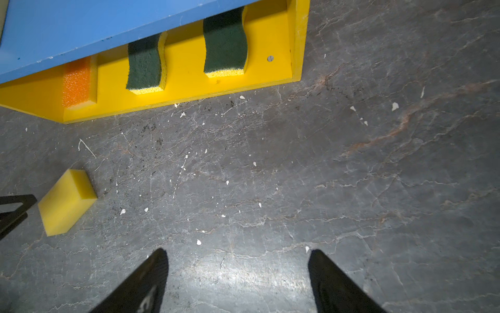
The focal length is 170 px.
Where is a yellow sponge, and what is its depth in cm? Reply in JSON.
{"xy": [70, 198], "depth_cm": 32.3}
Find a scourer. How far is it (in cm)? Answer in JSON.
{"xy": [224, 35], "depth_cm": 27.2}
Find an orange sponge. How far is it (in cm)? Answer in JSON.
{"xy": [80, 70], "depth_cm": 36.3}
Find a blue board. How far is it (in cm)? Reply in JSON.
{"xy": [54, 31], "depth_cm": 21.1}
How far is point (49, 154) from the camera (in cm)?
40.3
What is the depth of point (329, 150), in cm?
24.0
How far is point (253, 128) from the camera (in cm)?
27.5
